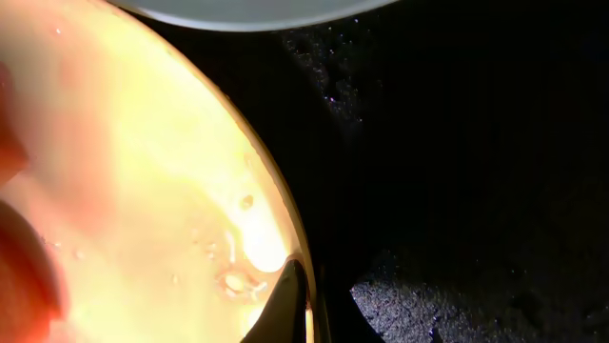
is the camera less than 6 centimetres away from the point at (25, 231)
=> no
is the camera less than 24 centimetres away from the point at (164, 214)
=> yes
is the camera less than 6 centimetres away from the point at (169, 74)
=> no
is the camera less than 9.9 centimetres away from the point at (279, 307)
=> yes
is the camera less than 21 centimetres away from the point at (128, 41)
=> yes
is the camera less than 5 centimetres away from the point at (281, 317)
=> no
